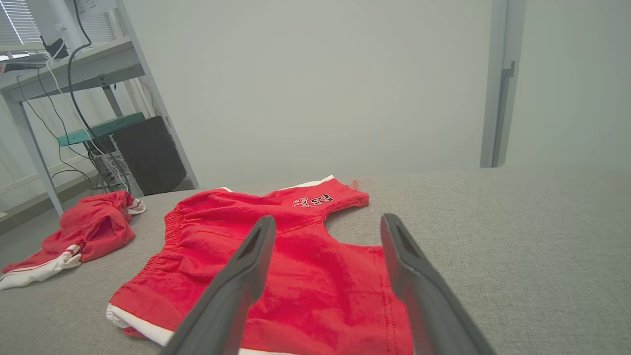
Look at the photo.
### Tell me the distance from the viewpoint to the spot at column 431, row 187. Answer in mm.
395mm.

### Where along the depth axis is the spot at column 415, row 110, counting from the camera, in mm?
688mm.

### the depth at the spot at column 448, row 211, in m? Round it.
0.32m.

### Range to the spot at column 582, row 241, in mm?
231mm.

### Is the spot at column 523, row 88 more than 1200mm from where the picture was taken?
No.

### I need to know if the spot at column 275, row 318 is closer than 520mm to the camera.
Yes.

